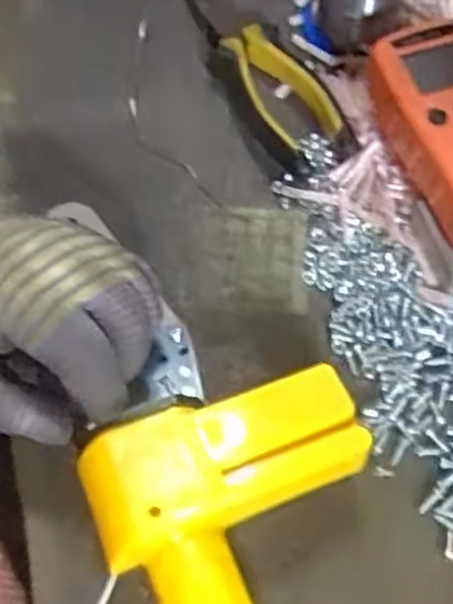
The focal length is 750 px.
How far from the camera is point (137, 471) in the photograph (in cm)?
28.9

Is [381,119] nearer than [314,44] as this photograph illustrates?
Yes

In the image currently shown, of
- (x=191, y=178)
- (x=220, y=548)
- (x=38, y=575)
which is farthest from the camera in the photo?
(x=191, y=178)

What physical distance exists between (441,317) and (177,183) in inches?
6.26

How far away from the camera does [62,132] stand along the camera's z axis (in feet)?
1.43

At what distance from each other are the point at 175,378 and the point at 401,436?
107 millimetres

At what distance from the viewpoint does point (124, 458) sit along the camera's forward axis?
29.1 cm

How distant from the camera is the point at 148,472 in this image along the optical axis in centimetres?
28.9

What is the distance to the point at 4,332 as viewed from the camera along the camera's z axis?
0.29m

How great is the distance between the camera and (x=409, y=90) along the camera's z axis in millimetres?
352

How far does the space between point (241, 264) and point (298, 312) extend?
0.04 m

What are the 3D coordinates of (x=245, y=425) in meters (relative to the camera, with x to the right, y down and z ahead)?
(0.008, 0.049, 0.301)

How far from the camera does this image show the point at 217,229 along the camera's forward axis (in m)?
0.40

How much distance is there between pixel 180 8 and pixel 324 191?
0.15 metres

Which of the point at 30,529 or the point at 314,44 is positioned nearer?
the point at 30,529

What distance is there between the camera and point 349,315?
0.37 metres

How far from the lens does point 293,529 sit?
326 millimetres

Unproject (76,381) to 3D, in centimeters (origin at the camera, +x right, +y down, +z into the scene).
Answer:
(-5.7, 3.0, 28.7)

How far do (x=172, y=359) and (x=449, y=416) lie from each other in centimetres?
13.1

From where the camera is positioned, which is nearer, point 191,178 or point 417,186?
point 417,186

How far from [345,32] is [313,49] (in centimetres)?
2.4

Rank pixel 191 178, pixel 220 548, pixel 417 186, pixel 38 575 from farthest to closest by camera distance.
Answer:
pixel 191 178 > pixel 417 186 > pixel 38 575 > pixel 220 548

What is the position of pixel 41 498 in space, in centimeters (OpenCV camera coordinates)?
(-8.1, 8.6, 33.4)
